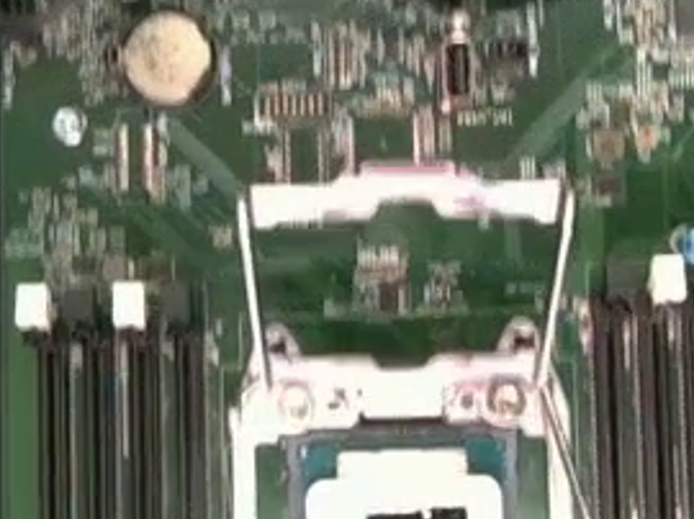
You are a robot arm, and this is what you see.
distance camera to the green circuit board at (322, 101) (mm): 233
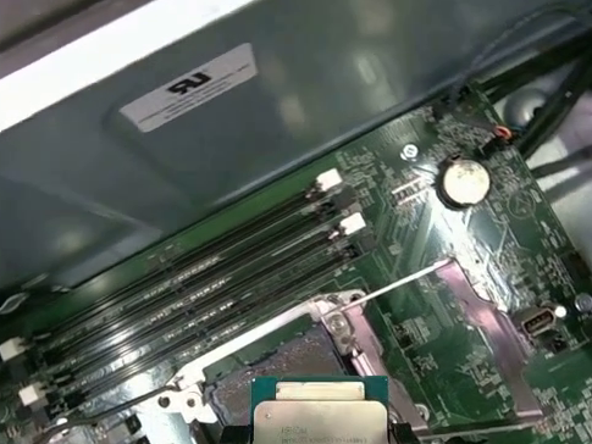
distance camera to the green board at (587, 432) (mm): 202
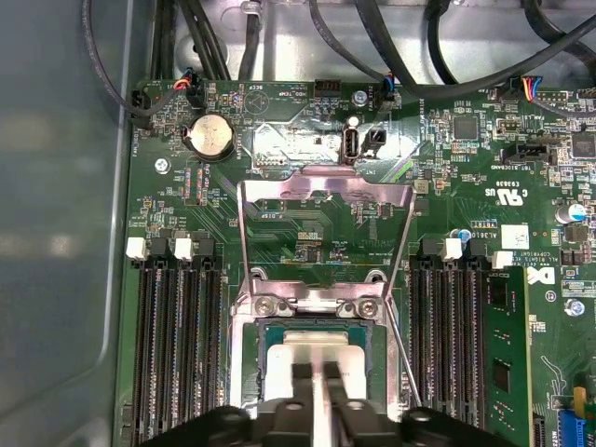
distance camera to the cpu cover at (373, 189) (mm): 125
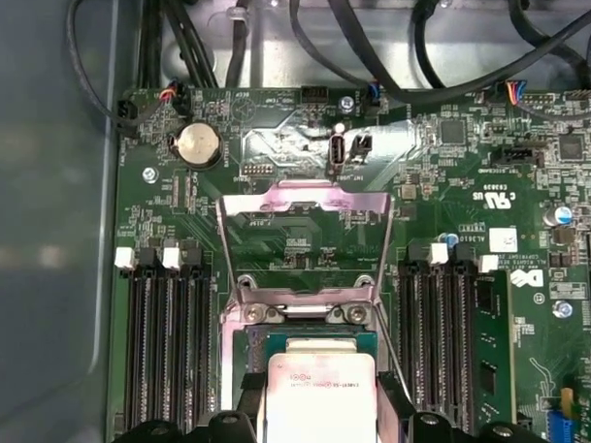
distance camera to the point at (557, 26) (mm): 209
